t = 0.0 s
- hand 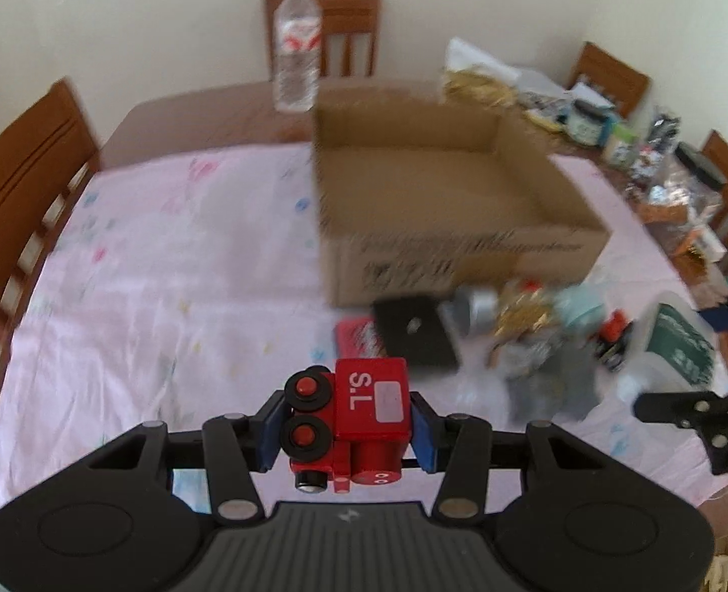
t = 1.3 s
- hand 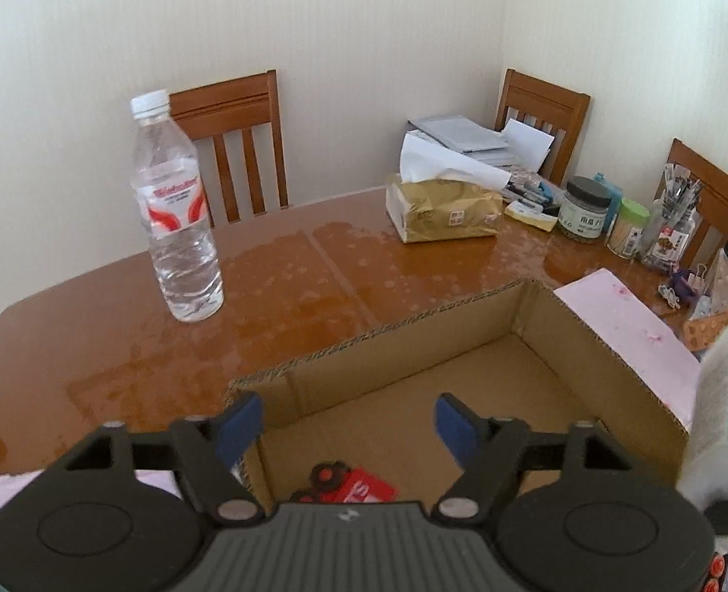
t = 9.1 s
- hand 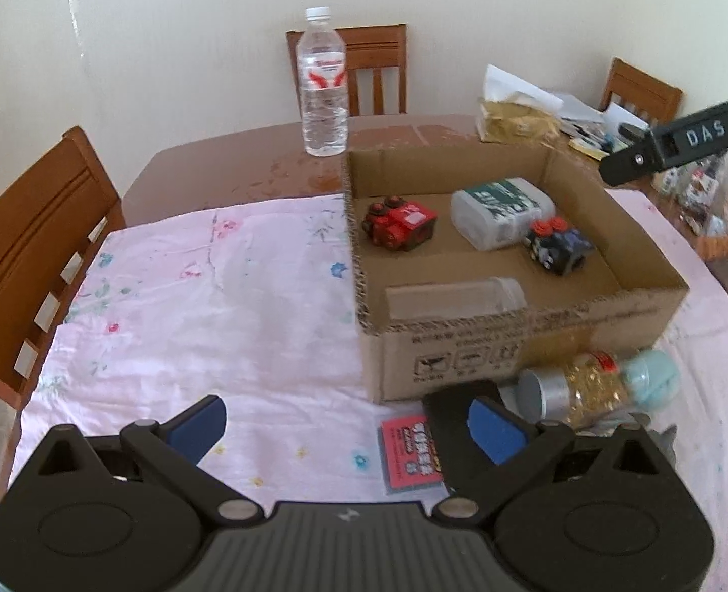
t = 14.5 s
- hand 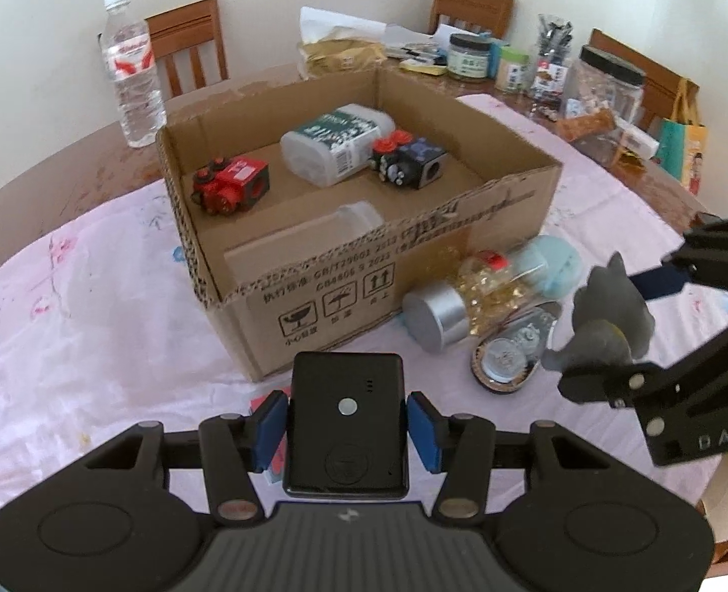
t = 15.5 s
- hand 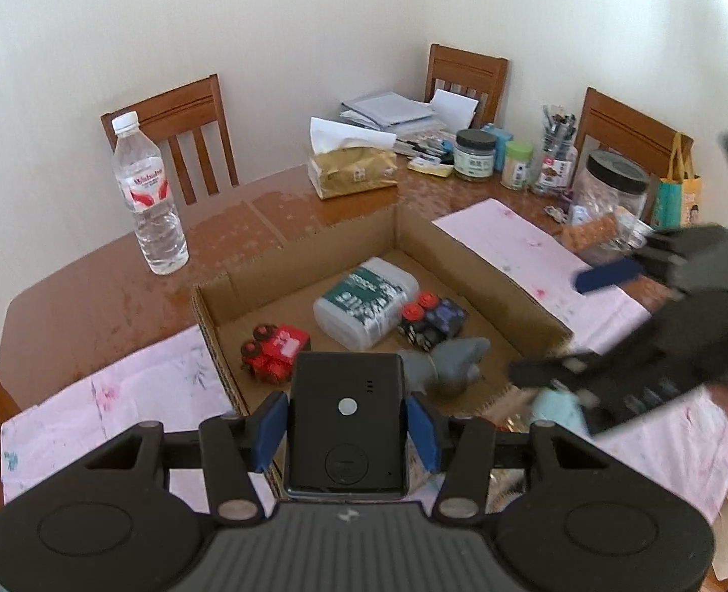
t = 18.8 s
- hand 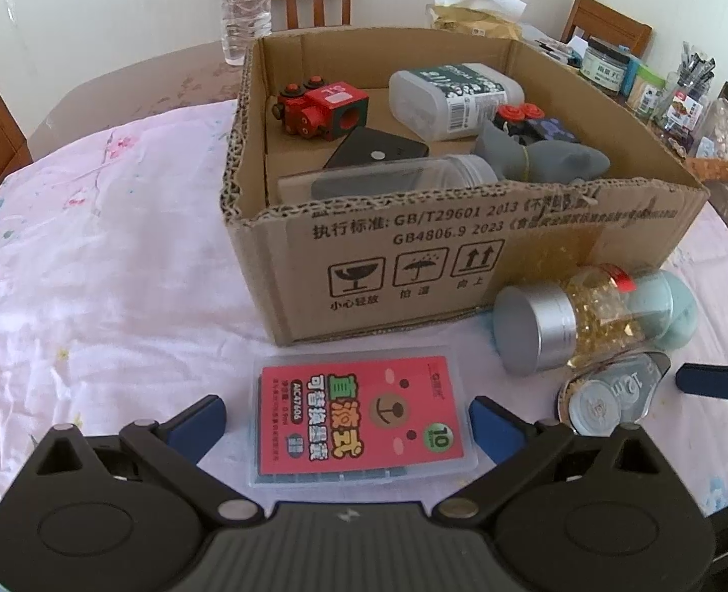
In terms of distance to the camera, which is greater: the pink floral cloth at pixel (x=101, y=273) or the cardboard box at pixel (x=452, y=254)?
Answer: pink floral cloth
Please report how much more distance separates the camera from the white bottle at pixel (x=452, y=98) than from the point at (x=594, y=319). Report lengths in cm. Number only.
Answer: 8
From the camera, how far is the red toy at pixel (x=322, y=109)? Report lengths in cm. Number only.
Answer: 22
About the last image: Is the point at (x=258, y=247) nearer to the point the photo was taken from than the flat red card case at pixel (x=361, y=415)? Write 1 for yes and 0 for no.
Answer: 1
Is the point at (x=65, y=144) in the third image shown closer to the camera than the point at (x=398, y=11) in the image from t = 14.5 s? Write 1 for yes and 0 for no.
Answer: 1
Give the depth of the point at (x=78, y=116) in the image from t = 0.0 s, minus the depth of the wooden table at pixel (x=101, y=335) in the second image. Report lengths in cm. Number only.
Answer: 9
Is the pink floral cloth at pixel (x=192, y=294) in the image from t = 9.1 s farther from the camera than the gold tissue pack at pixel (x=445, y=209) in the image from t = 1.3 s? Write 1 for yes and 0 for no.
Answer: 0
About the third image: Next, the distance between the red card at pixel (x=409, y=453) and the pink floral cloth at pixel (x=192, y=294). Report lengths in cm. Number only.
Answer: 24
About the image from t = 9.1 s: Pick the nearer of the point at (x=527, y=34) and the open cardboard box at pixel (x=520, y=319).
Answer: open cardboard box at pixel (x=520, y=319)
